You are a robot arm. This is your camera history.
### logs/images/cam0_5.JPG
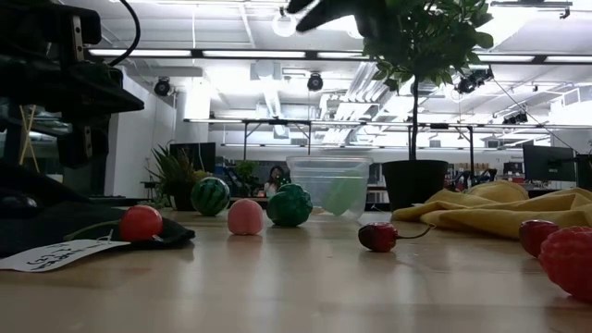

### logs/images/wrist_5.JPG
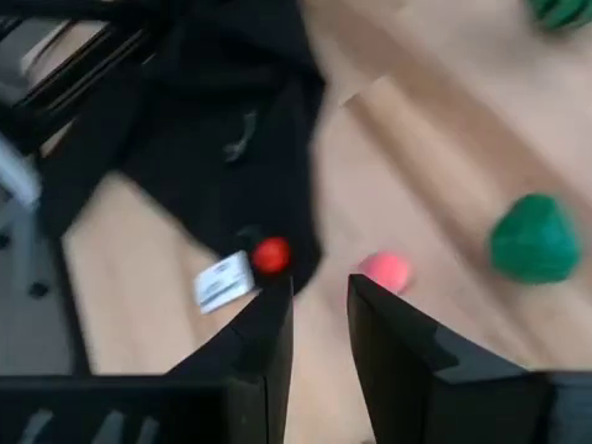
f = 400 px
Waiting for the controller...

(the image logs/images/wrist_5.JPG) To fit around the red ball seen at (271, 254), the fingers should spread 3.0 cm.
